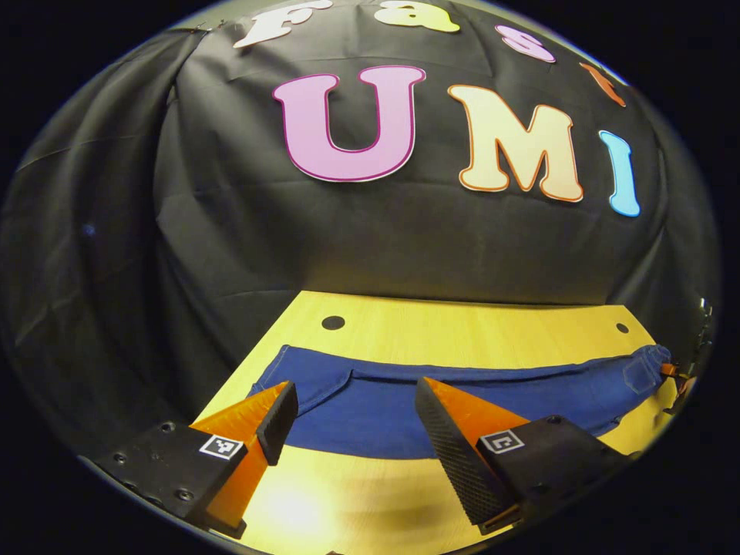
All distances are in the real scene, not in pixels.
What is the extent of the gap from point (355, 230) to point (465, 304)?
354 millimetres

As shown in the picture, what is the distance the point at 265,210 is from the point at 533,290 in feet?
2.33

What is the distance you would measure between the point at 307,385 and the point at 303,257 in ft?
1.10

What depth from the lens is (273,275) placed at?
605mm

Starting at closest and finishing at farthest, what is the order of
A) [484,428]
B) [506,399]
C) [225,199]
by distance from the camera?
[484,428] → [506,399] → [225,199]

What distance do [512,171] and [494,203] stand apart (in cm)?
9.3

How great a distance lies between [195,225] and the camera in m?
0.52

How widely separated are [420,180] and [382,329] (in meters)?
0.37

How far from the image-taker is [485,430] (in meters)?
0.08

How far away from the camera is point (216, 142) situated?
1.344 feet

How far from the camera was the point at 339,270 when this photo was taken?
58.0cm

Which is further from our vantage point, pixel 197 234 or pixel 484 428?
pixel 197 234

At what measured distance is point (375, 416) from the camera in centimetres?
32.0

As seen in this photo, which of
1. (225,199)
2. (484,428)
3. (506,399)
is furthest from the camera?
(225,199)

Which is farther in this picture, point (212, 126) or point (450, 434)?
point (212, 126)

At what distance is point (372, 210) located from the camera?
490 millimetres

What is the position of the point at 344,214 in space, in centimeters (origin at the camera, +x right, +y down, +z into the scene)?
(-5.3, -15.1, 50.2)

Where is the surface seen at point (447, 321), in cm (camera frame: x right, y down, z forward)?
(18.5, 11.8, 55.6)

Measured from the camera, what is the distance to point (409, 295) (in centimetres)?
60.4

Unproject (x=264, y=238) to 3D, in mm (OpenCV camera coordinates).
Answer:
(-253, -108, 547)

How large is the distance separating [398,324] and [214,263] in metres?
0.52

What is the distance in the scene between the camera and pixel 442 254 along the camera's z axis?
1.740 ft
